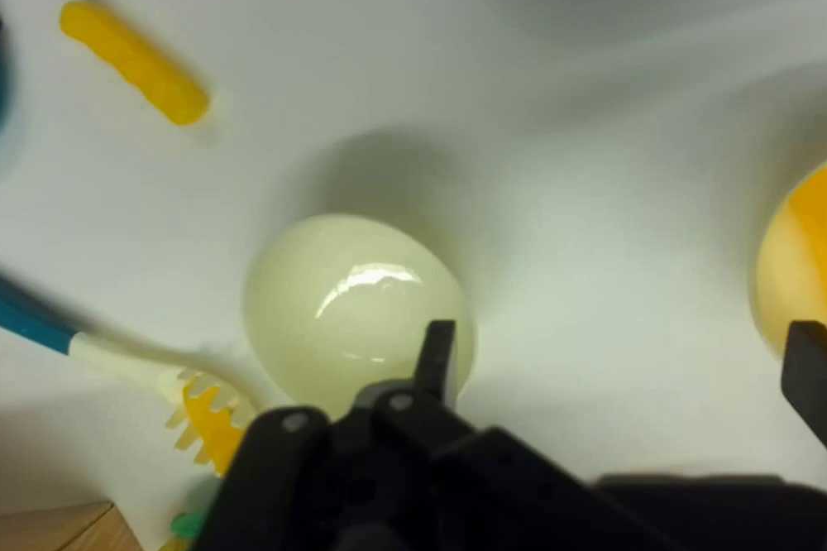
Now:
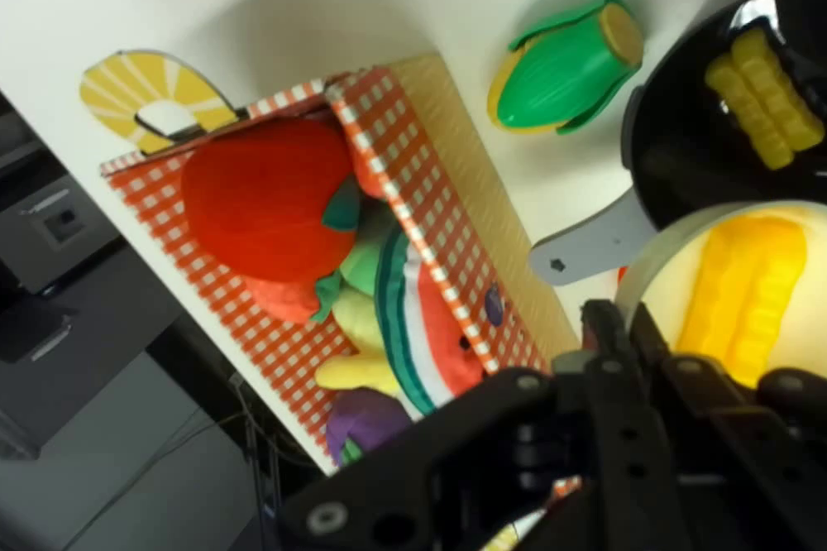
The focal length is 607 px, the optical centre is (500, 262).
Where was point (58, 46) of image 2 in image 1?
out of view
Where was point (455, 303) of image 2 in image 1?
out of view
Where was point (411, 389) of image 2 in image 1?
out of view
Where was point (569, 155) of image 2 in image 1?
out of view
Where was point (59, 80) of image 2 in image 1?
out of view
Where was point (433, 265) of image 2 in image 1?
out of view
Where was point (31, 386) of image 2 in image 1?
out of view
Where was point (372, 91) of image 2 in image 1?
out of view
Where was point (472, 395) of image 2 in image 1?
on the gripper
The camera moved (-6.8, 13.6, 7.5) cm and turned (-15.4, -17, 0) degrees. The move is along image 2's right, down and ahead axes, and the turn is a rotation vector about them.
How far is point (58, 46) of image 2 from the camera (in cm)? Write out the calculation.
Same point in image 1: out of view, so can't triangulate
Depth ≈ 42.6 cm
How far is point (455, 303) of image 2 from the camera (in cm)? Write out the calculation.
Same point in image 1: out of view, so can't triangulate
Depth ≈ 27.0 cm
